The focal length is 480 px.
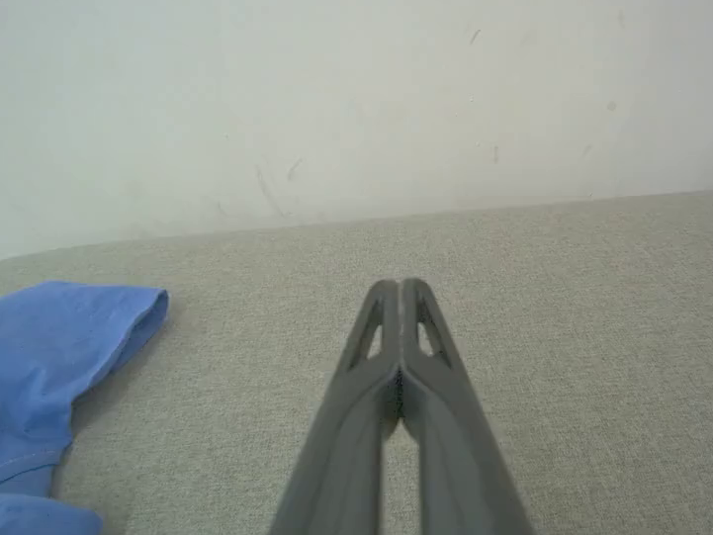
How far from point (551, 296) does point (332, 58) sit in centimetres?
33.3

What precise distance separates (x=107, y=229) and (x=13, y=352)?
382 mm

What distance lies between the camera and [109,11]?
0.48 meters

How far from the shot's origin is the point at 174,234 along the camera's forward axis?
0.64 m

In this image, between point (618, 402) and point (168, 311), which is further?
point (168, 311)

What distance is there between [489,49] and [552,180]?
17.7 cm

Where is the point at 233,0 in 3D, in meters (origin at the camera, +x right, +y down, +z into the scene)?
(-0.116, -0.253, 0.467)

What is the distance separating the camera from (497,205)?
58.5 cm

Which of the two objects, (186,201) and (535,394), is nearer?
(535,394)

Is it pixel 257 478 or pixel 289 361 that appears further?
pixel 289 361

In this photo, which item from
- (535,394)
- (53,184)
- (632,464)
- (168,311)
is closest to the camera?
(632,464)

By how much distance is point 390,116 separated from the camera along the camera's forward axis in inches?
20.78

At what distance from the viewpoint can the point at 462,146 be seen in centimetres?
54.5

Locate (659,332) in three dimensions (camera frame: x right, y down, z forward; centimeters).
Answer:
(18.2, 4.0, 27.2)

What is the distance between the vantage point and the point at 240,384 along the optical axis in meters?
0.29

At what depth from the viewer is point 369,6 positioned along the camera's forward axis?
0.46 m

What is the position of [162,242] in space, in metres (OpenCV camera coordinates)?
(-0.175, -0.023, 0.466)

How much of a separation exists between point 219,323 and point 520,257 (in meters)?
0.22

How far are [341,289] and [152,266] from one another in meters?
0.17

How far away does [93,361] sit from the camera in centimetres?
29.6

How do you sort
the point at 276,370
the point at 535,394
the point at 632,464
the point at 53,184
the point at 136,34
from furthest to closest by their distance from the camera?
the point at 53,184
the point at 136,34
the point at 276,370
the point at 535,394
the point at 632,464

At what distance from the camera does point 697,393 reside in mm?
235
